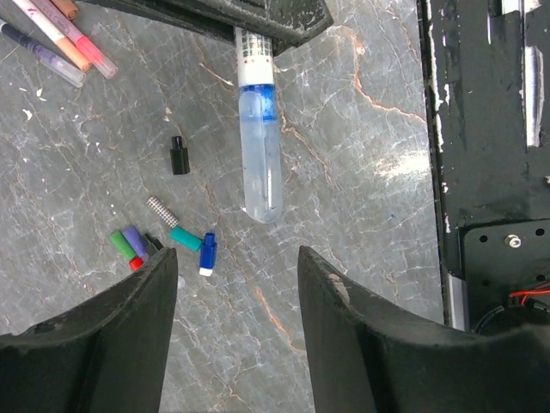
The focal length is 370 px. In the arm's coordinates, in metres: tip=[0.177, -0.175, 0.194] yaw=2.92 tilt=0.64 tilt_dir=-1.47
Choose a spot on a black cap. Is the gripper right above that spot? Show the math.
Black cap: pixel (178, 152)
Spot straight below the gripper: (287, 170)
Offset right in the image ≈ -0.094 m
Offset up in the image ≈ 0.015 m
Image right, in the arm's axes = (cos(yaw), sin(yaw)) = (cos(2.92), sin(2.92)) = (-0.976, 0.220)
Image up, in the arm's axes = (-sin(yaw), cos(yaw)) = (-0.220, -0.976)
Move = offset right · image right + offset up · image up = -0.094 · (-0.976, 0.220) + 0.015 · (-0.220, -0.976) = (0.088, -0.035) m
New position = tip + move = (0.177, -0.175) + (0.088, -0.035) = (0.265, -0.210) m
Distance to move = √(0.088² + (-0.035)²) = 0.095 m
Lined up (within 0.02 m)? 0.095 ≥ 0.02, so no
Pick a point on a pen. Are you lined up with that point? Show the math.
Pen: pixel (49, 59)
Spot straight below the gripper: (287, 170)
Offset right in the image ≈ -0.211 m
Offset up in the image ≈ 0.094 m
Image right, in the arm's axes = (cos(yaw), sin(yaw)) = (cos(2.92), sin(2.92)) = (-0.976, 0.220)
Image up, in the arm's axes = (-sin(yaw), cos(yaw)) = (-0.220, -0.976)
Move = offset right · image right + offset up · image up = -0.211 · (-0.976, 0.220) + 0.094 · (-0.220, -0.976) = (0.185, -0.138) m
New position = tip + move = (0.177, -0.175) + (0.185, -0.138) = (0.362, -0.313) m
Distance to move = √(0.185² + (-0.138)²) = 0.231 m
Lined up (within 0.02 m)? 0.231 ≥ 0.02, so no
